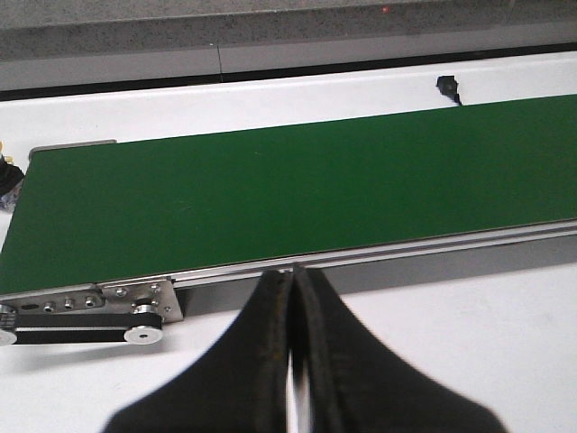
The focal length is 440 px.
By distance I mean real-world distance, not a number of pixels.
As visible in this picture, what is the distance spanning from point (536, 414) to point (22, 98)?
643mm

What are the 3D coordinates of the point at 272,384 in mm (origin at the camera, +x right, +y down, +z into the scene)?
(-2, 28, 66)

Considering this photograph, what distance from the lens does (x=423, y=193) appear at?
374 millimetres

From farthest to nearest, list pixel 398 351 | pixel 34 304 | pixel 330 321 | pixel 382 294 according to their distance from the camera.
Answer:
1. pixel 382 294
2. pixel 398 351
3. pixel 34 304
4. pixel 330 321

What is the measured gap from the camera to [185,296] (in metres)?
0.38

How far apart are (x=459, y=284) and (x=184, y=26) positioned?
0.41 meters

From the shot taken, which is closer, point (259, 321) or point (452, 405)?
point (452, 405)

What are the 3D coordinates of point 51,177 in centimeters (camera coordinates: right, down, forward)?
(-20.7, -1.7, 38.8)

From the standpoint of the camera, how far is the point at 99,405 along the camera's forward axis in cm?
33.2

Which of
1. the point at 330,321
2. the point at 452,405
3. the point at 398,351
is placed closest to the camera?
the point at 452,405

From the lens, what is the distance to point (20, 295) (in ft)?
1.02

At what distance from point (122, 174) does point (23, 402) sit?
19.0 centimetres

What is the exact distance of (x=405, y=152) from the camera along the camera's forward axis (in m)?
0.41

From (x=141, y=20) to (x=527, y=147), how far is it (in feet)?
1.41

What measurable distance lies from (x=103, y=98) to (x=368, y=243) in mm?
410

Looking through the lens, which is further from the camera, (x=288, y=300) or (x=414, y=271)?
(x=414, y=271)

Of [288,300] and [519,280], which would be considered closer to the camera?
[288,300]

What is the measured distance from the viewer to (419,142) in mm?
414

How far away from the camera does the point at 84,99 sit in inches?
22.41

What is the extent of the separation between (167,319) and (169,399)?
326 millimetres

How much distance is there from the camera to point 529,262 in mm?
411

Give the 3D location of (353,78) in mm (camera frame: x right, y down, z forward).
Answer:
(88, -161, 602)

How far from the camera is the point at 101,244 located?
0.34 meters
